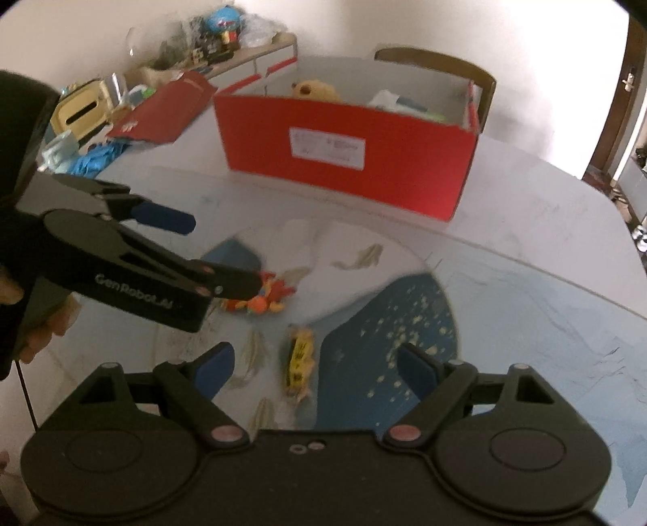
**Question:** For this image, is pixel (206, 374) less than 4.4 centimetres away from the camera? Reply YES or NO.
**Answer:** NO

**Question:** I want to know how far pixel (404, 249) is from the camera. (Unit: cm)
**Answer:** 26.8 centimetres

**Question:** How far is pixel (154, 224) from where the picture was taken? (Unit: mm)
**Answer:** 199 millimetres

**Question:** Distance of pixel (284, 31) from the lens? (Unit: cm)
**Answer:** 90.8 centimetres

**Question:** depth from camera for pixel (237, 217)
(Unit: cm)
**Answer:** 30.5 centimetres

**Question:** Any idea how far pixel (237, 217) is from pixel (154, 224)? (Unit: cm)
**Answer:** 11.5 centimetres

